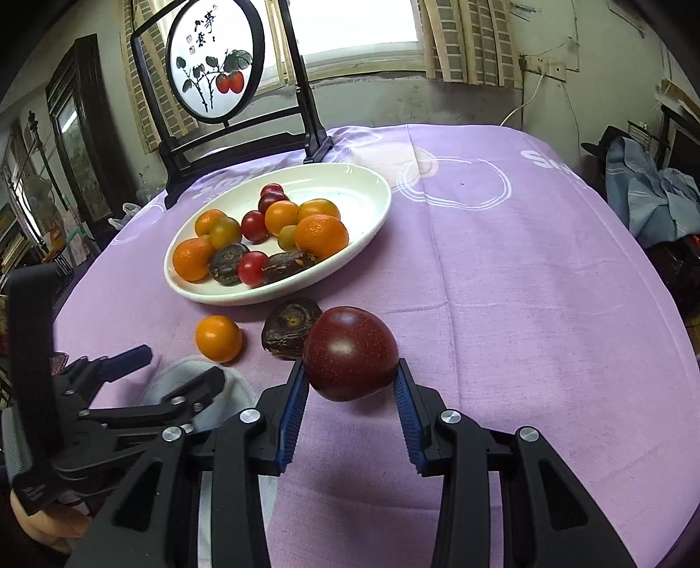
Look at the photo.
What is the depth separation between the point at (496, 367) and the point at (216, 144), the farther of the two?
86.9 centimeters
am i right that the point at (239, 400) is further from camera than the point at (330, 499)
(Y/N)
Y
Estimate depth: the point at (307, 143).
38.5 centimeters
How far away does the point at (326, 468) sit from the point where this was shot?
12.9 centimeters
What's the camera's distance to the point at (435, 408)?
8.2 centimeters
I need the actual distance from the point at (496, 367) to the point at (239, 400), not the on-screen one.
17.1 centimeters
